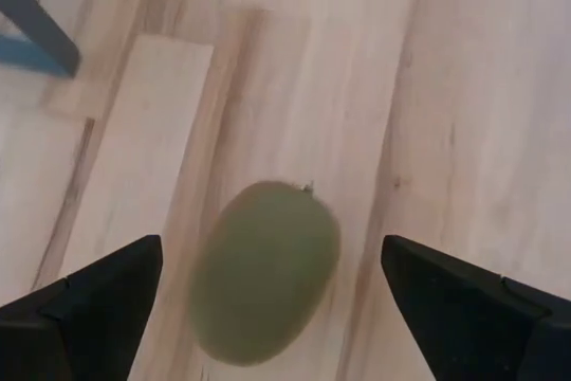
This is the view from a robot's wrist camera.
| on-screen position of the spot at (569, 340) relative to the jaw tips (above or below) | below |
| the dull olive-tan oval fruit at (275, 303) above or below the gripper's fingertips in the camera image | below |
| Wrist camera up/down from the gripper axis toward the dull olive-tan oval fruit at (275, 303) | down |
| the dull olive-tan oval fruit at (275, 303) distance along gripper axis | 1 cm |
